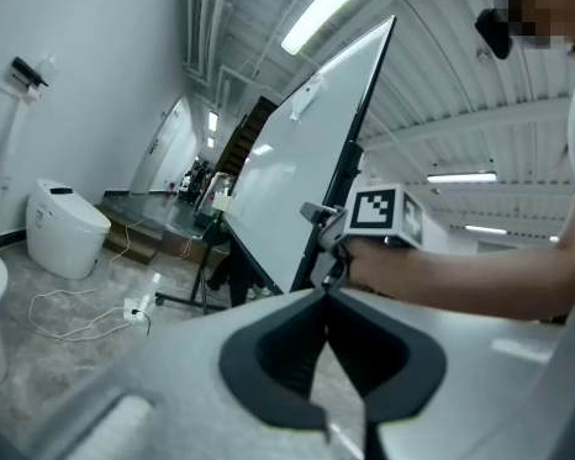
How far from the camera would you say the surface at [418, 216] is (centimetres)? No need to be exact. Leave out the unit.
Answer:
19
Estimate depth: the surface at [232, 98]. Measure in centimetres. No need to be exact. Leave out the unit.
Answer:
283
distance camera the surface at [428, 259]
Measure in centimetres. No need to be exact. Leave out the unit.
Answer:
15
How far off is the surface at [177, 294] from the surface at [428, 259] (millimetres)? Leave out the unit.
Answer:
1845
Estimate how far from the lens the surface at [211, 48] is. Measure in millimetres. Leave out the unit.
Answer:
1519
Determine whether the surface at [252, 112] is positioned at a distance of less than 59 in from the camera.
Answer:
no
